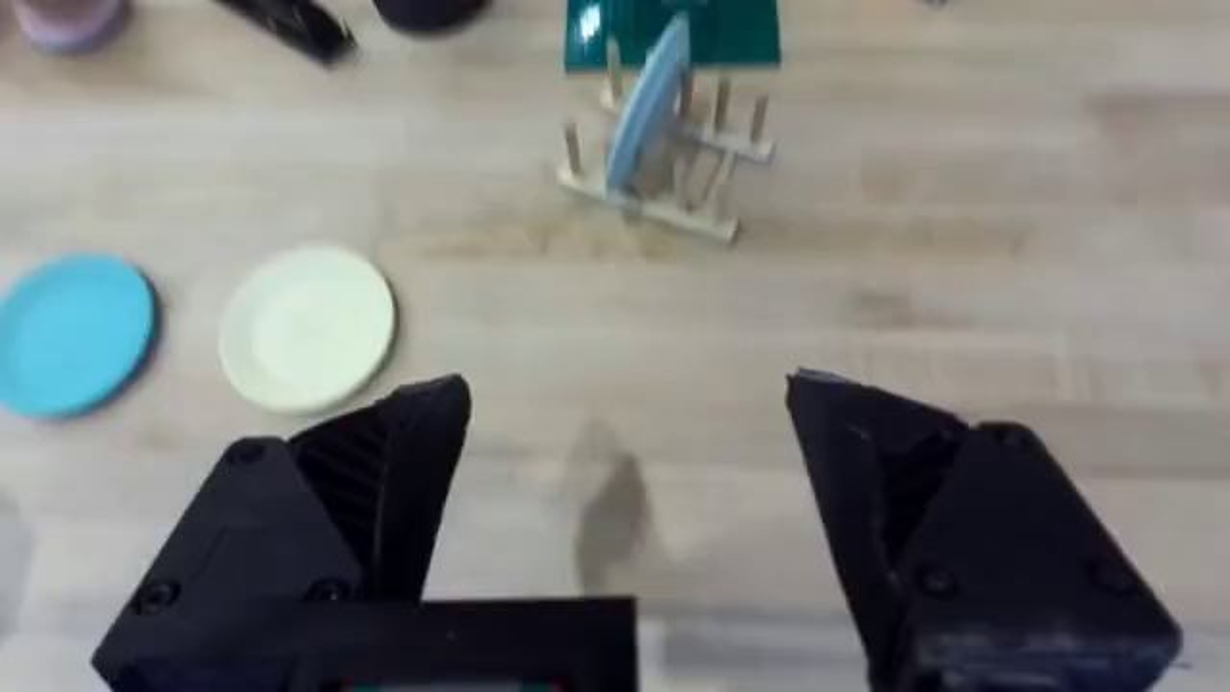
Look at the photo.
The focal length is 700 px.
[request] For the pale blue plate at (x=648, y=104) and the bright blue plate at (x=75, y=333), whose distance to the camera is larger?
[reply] bright blue plate
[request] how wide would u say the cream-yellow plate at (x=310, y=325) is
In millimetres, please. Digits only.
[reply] 117
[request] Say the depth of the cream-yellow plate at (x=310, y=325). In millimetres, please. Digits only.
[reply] 461
